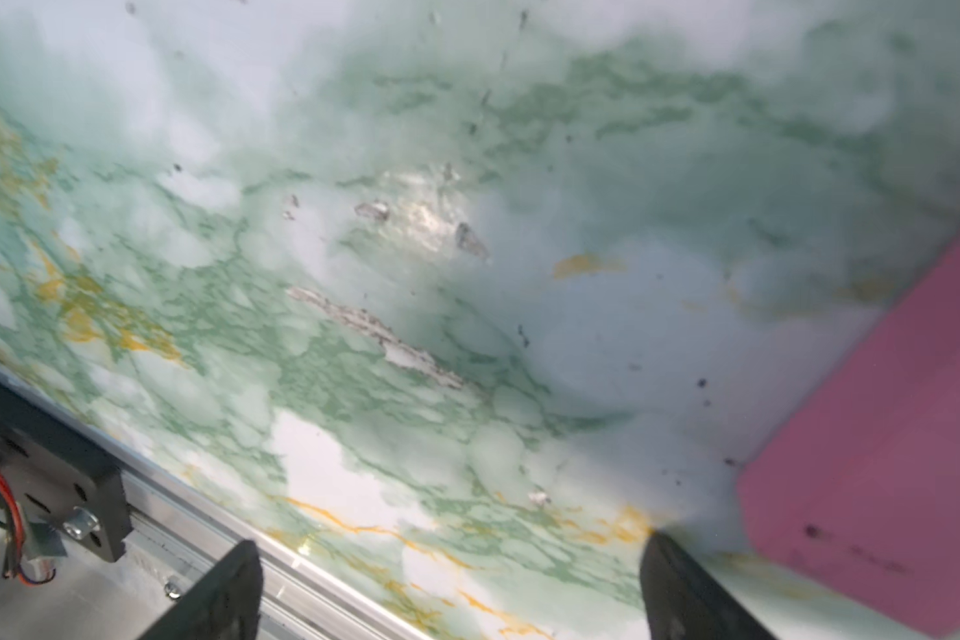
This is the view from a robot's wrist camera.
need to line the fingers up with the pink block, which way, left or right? Right, judging by the image.
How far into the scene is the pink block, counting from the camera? 2.3 inches or so.
